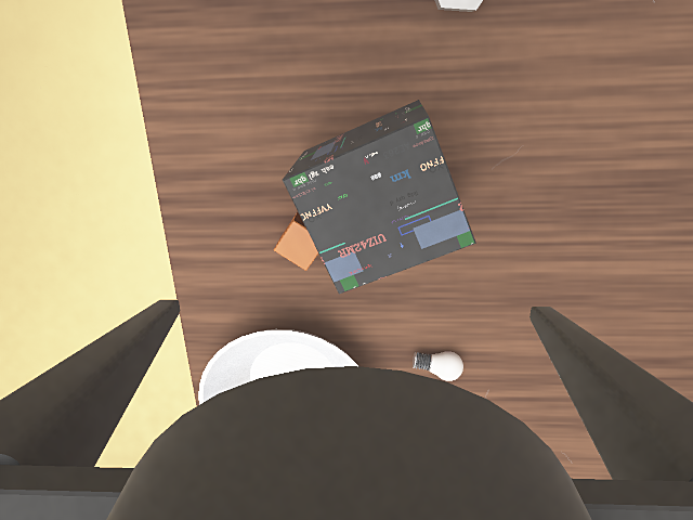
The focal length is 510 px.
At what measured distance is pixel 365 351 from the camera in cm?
37.7

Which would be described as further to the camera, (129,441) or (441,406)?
(129,441)

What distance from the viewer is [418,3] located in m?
0.29

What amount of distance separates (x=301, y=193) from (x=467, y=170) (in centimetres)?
12.1

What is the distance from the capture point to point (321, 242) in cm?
26.4

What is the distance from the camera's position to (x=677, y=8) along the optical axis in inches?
10.95

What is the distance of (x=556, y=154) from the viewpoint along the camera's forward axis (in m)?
0.31

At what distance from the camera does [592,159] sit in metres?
0.31

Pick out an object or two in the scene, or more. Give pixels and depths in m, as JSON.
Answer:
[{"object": "box", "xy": [379, 198], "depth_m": 0.253}, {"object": "cube", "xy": [297, 244], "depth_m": 0.321}, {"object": "bulb", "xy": [440, 364], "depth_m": 0.357}]

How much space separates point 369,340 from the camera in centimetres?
37.4

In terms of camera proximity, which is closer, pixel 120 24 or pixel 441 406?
pixel 441 406

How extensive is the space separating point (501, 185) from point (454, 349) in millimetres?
124

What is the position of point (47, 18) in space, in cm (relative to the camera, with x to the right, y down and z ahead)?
(-57.1, -46.0, 97.2)

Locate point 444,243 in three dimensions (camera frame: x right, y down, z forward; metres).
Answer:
(0.050, -0.009, 0.259)

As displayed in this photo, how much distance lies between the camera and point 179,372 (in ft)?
4.18

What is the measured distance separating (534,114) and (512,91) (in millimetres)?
19

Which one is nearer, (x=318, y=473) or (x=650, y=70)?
(x=318, y=473)

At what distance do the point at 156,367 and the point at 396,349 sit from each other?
1.05 metres
